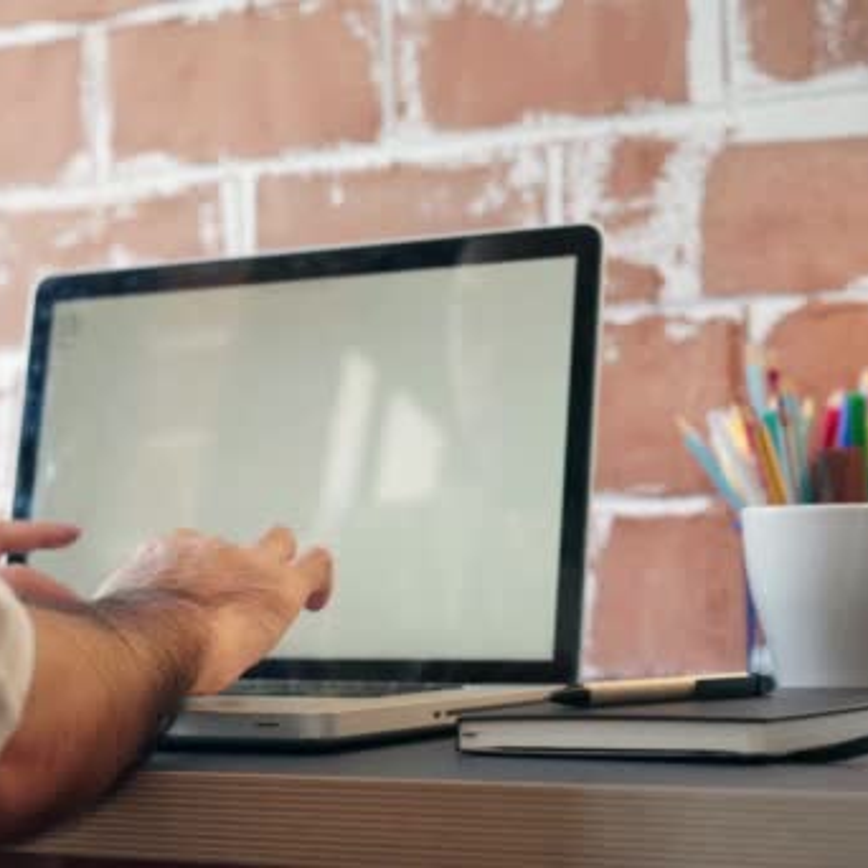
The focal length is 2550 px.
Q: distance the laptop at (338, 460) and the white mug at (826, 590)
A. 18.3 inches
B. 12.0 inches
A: B. 12.0 inches
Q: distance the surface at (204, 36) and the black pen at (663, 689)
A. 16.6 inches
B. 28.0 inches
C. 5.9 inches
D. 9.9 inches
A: B. 28.0 inches
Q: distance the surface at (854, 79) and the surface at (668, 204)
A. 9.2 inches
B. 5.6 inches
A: B. 5.6 inches
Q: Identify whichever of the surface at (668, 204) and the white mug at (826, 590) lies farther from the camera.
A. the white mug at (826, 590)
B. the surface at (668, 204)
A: B. the surface at (668, 204)
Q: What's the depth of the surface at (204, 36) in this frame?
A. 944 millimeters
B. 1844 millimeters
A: B. 1844 millimeters
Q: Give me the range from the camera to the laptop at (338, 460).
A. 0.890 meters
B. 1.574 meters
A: B. 1.574 meters
